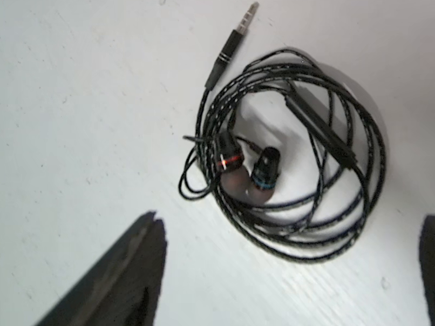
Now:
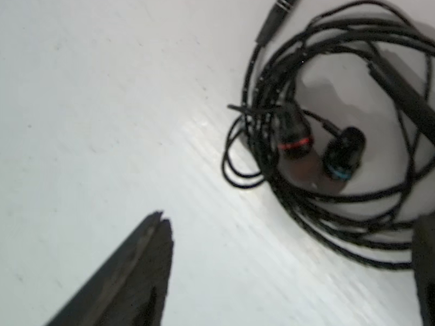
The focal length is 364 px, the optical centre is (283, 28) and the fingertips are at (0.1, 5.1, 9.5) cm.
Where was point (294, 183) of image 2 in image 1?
[233, 196]
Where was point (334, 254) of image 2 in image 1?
[268, 255]
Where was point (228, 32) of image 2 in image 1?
[187, 80]
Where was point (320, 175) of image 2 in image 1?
[251, 188]
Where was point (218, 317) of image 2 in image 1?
[182, 318]
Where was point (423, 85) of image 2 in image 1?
[327, 113]
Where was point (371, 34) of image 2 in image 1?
[288, 75]
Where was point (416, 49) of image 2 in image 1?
[321, 86]
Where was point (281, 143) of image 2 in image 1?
[219, 162]
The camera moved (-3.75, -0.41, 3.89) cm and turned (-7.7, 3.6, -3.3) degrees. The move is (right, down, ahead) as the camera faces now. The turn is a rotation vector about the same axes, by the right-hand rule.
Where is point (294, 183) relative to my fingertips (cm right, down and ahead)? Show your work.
Match in image 1: (233, 196)
Lens distortion: small
Without the rotation = (233, 196) rotated by (7.7, -3.6, 3.3) degrees = (205, 138)
Disparity in x = 205 − 294 = -89 px
Pixels from centre = 205 − 283 = -78 px
Depth = (focal length × move right − pixels from centre × move ahead) / disparity = (364 × (-3.75) − (-78) × 3.89) / (-89) = (-1365 − (-303.42)) / (-89) = -1061.58 / (-89) = 11.9 cm
Right of the camera ≈ 0.3 cm
Down from the camera ≈ 4.7 cm
Offset = (right, down, depth) − fingertips = (0.3, 4.7, 11.9) − (0.1, 5.1, 9.5) = (0.2, -0.4, 2.4) cm
Between the fingers? no
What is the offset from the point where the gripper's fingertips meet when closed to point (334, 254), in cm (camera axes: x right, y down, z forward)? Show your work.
Match in image 1: (268, 255)
Lens distortion: small
Without the rotation = (268, 255) rotated by (7.7, -3.6, 3.3) degrees = (236, 191)
Disparity in x = 236 − 334 = -98 px
Pixels from centre = 236 − 283 = -47 px
Depth = (focal length × move right − pixels from centre × move ahead) / disparity = (364 × (-3.75) − (-47) × 3.89) / (-98) = (-1365 − (-182.83)) / (-98) = -1182.17 / (-98) = 12.1 cm
Right of the camera ≈ 1.7 cm
Down from the camera ≈ 7.1 cm
Offset = (right, down, depth) − fingertips = (1.7, 7.1, 12.1) − (0.1, 5.1, 9.5) = (1.6, 2.0, 2.6) cm
Between the fingers? no
